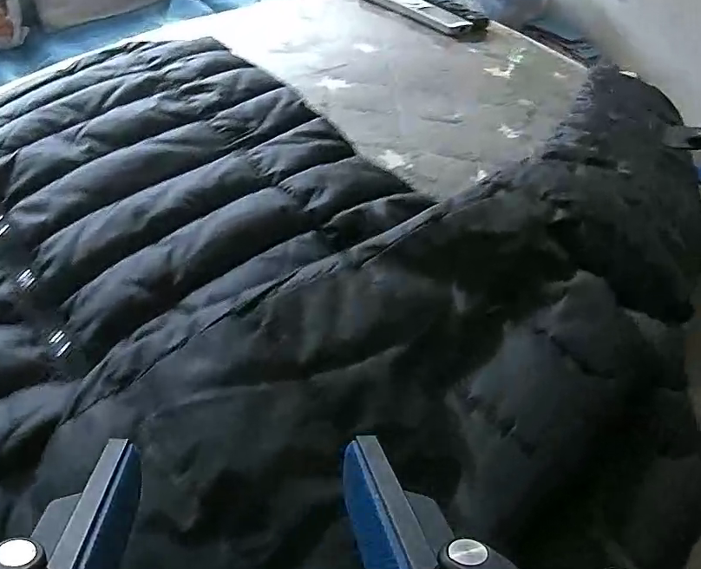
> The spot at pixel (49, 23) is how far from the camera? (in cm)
Depth: 152.8 cm.
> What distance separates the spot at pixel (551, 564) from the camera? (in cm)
16.5 cm from the camera.
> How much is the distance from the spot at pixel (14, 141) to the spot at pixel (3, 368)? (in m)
I'd say 0.203 m.
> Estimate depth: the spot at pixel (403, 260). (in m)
I'd say 0.226 m.
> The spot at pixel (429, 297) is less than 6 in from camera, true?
No.
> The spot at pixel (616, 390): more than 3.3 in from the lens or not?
Yes.
